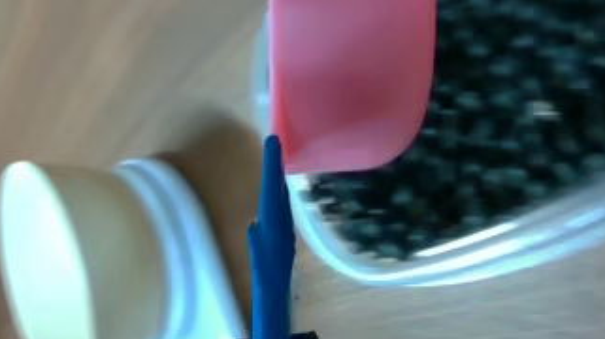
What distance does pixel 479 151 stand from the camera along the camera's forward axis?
20.0 cm

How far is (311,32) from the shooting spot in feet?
0.42

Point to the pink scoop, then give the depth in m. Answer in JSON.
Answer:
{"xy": [349, 17], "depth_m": 0.128}

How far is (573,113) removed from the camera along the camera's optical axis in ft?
0.62

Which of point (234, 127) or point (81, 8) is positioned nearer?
point (234, 127)

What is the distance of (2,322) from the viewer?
0.95 metres

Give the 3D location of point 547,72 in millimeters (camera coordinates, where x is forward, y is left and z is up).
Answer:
(194, -76, 30)

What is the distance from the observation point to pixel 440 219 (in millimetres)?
203

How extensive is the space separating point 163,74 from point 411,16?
0.34m

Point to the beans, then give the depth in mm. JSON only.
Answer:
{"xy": [556, 55], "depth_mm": 192}

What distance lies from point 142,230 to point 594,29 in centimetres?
29.4

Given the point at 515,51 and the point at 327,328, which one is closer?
the point at 515,51

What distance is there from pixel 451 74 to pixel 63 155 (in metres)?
0.51

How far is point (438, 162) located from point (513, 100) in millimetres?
31

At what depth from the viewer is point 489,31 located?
0.20 m

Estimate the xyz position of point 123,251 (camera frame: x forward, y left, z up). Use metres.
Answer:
(0.373, 0.111, -0.051)

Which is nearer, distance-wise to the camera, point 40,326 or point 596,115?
point 596,115

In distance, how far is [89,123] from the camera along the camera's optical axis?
0.56m

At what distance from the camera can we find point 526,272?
0.25 metres
